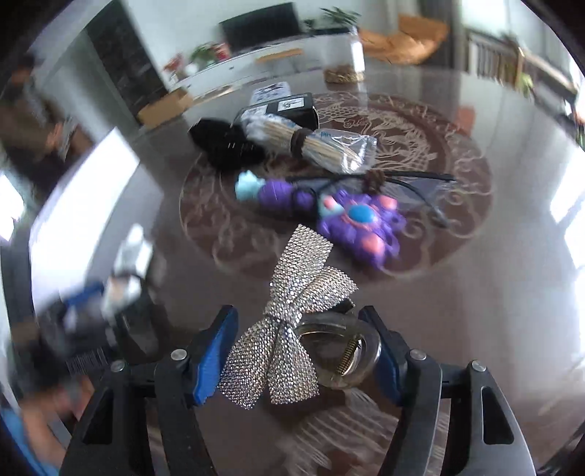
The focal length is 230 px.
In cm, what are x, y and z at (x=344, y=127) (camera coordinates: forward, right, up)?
(23.5, 5.7, 14.7)

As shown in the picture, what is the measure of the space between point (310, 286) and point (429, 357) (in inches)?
2.47

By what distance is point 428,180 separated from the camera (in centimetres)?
16.9

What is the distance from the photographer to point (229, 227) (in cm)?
19.1

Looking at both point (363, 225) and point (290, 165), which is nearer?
point (363, 225)

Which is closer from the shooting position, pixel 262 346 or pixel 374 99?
pixel 262 346

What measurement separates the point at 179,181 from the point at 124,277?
0.151 meters

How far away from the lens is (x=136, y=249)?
184 mm

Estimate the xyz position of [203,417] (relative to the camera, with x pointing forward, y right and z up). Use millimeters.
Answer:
(113, -63, -113)

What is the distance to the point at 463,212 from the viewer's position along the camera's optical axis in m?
0.146

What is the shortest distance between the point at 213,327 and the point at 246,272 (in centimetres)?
7.6

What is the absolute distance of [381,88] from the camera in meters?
0.291

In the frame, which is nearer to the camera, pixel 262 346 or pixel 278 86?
pixel 262 346

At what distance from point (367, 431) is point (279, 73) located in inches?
110.40

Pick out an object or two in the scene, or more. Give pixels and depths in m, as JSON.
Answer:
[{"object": "black box", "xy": [292, 106], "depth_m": 0.228}, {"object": "purple toy wand", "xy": [329, 212], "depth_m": 0.150}, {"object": "thin black headband", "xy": [420, 175], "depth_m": 0.172}, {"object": "rhinestone bow hair clip", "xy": [296, 311], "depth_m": 0.097}]

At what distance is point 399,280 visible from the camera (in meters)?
0.134

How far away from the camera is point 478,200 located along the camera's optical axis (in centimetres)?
14.7

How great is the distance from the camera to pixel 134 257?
0.178 m
